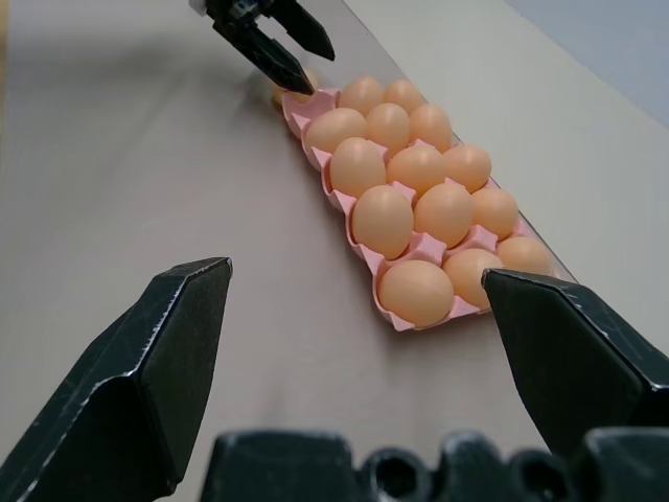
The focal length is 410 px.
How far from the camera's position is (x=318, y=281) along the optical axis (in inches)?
10.34

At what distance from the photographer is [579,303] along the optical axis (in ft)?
0.229

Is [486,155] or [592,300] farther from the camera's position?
[486,155]

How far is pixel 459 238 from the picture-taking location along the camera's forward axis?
27.4 centimetres

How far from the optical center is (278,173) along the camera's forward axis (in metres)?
0.324

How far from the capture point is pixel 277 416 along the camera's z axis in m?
0.200

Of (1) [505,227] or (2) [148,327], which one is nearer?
(2) [148,327]

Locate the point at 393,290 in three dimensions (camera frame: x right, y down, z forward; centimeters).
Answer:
(3.6, 2.2, 23.1)

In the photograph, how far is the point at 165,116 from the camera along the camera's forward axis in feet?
1.100

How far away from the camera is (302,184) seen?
0.322 meters

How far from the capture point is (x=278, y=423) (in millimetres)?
198

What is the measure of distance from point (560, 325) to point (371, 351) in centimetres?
17.1

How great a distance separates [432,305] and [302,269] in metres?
0.086

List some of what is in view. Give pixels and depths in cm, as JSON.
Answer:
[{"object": "carton", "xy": [399, 323], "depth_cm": 22.6}]

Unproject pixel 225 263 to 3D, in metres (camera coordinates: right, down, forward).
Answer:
(-0.025, 0.003, 0.101)

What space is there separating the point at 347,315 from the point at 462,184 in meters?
0.143

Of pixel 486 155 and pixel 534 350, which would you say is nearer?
pixel 534 350
